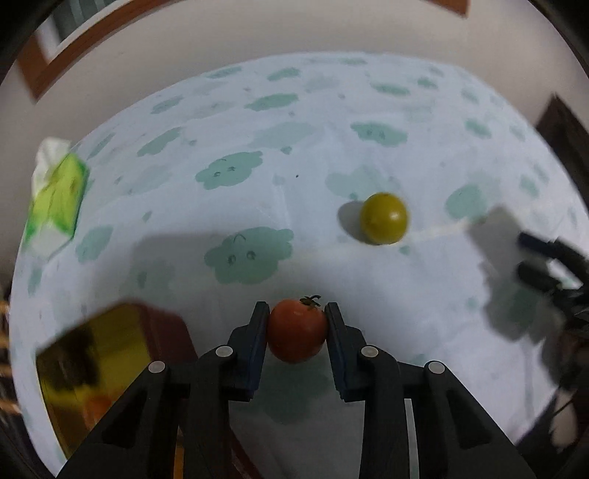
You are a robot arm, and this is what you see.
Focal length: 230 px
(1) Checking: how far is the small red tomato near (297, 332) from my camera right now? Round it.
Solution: 10 cm.
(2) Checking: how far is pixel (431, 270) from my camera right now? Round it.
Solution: 15 cm.
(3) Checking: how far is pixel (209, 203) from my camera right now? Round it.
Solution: 18 cm.
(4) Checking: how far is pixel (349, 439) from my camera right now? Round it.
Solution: 11 cm.
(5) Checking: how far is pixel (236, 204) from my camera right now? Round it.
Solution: 18 cm.
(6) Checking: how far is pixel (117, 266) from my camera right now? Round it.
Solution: 16 cm.
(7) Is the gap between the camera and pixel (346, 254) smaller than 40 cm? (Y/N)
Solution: Y.
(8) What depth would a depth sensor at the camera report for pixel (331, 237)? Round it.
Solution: 16 cm.
